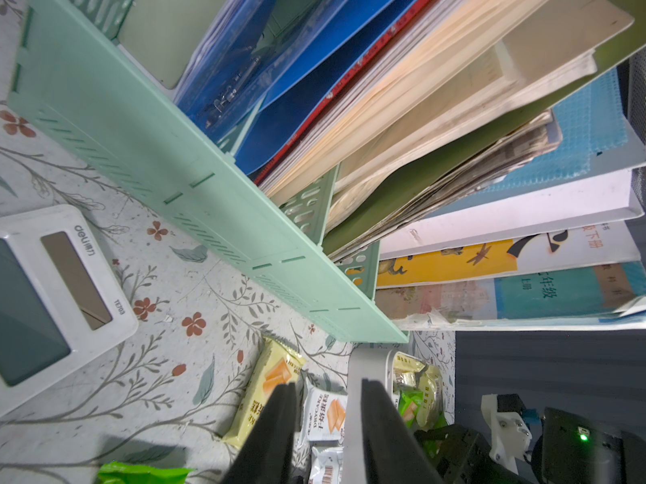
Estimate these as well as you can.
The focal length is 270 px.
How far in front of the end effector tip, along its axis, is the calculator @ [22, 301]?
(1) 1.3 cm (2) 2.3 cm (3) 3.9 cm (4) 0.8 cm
(3) 3.9 cm
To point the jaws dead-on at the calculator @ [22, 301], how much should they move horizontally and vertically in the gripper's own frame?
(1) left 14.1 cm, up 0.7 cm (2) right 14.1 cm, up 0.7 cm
(1) left 14.1 cm, up 0.7 cm
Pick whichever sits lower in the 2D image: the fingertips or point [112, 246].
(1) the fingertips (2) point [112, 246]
(1) the fingertips
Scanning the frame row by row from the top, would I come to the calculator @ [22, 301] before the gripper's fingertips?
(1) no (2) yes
(2) yes
